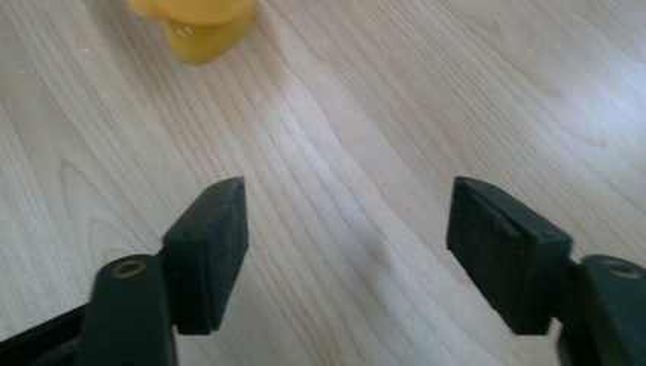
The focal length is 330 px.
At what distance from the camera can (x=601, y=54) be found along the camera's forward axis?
0.182m

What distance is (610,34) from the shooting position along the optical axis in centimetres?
18.6

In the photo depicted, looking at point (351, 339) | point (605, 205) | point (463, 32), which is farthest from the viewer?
point (463, 32)

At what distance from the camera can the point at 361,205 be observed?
0.151 metres

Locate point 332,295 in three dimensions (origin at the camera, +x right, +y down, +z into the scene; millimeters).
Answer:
(4, 47, 139)

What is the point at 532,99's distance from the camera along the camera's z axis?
172 mm

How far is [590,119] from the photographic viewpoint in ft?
0.559

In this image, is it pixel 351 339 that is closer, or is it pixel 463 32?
pixel 351 339

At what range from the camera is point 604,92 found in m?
0.176

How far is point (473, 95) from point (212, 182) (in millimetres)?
136

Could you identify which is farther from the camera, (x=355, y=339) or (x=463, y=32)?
(x=463, y=32)

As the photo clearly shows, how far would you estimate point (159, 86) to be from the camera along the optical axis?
0.160 meters

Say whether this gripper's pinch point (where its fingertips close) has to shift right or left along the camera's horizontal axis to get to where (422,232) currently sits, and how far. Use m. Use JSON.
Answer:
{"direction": "right", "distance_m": 0.036}

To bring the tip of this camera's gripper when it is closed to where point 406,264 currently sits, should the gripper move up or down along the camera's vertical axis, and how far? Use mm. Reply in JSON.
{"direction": "down", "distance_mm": 29}

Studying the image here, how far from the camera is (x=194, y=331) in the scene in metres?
0.069

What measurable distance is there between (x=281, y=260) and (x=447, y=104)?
0.367ft

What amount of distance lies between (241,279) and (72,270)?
7.0 cm

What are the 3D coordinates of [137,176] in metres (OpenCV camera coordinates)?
(-0.083, -0.003, 0.148)

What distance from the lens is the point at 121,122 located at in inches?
6.06

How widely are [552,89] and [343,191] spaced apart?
4.97 inches

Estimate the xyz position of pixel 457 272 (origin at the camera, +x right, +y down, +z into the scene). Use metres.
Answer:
(0.060, 0.039, 0.145)

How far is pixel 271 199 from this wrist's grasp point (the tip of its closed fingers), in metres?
0.048

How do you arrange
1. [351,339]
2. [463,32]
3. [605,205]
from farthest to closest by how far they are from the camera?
[463,32], [605,205], [351,339]

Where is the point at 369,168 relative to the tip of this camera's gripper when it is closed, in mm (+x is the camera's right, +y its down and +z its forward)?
(13, -13, 43)

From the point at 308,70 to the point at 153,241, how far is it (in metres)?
0.108

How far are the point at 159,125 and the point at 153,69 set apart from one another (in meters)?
0.031

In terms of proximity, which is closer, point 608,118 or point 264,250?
point 264,250
